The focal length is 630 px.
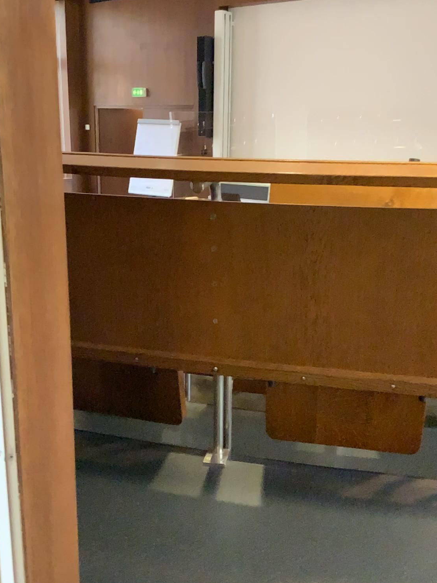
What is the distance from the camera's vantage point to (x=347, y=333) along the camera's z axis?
1492 millimetres

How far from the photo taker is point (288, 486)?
5.05ft

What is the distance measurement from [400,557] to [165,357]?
0.72 m

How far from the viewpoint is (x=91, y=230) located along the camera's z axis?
5.18 feet

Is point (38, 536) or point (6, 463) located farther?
point (38, 536)

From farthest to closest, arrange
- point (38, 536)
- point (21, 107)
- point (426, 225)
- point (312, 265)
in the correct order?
point (312, 265)
point (426, 225)
point (38, 536)
point (21, 107)

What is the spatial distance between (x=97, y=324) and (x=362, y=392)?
28.0 inches

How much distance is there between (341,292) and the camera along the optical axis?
146 centimetres

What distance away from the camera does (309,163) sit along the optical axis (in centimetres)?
131

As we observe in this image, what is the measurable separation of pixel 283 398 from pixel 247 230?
0.49 meters

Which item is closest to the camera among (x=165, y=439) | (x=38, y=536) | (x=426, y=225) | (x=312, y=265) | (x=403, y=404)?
(x=38, y=536)

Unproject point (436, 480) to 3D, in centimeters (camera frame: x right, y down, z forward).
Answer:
(55, 48, 160)

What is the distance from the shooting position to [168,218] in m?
1.51

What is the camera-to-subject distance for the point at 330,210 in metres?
1.40

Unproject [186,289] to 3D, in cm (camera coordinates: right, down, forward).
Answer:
(-8, -1, 156)

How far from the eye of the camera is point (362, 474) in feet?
5.31

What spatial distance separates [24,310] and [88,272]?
0.99 meters

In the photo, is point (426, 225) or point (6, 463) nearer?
point (6, 463)

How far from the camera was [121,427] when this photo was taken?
6.72 ft

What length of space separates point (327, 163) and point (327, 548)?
800mm

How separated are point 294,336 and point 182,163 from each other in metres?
0.50

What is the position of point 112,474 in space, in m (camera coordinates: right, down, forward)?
(-0.26, 0.45, 1.57)
